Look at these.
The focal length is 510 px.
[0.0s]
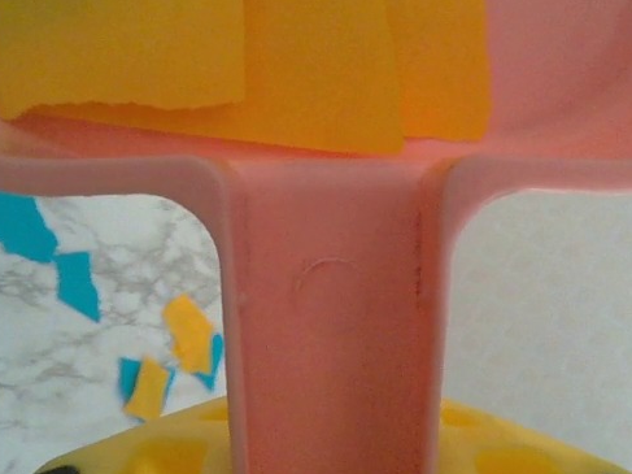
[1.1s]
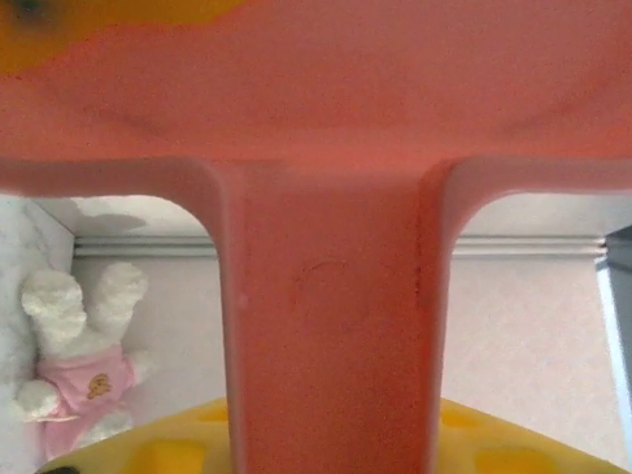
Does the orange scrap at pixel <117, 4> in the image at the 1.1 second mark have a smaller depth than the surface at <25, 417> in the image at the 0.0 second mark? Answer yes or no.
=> Yes.
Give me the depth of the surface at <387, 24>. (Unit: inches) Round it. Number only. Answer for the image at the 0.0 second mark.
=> 3
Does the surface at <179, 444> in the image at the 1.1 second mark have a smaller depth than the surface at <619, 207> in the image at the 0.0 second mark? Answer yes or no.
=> Yes.
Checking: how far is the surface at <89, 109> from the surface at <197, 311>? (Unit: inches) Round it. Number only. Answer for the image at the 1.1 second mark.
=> 32
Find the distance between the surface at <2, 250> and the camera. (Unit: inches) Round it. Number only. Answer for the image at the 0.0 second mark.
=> 16
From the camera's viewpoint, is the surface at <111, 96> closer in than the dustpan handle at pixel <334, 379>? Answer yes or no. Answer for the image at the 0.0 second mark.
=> No.
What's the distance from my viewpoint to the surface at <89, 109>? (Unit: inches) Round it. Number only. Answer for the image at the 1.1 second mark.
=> 3
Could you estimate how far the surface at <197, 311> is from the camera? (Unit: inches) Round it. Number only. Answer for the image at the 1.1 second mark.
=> 34
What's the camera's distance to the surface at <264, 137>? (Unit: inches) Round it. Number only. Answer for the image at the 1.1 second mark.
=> 3
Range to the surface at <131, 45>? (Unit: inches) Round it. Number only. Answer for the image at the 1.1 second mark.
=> 3
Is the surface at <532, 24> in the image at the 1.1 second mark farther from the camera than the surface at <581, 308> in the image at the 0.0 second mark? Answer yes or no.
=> No.
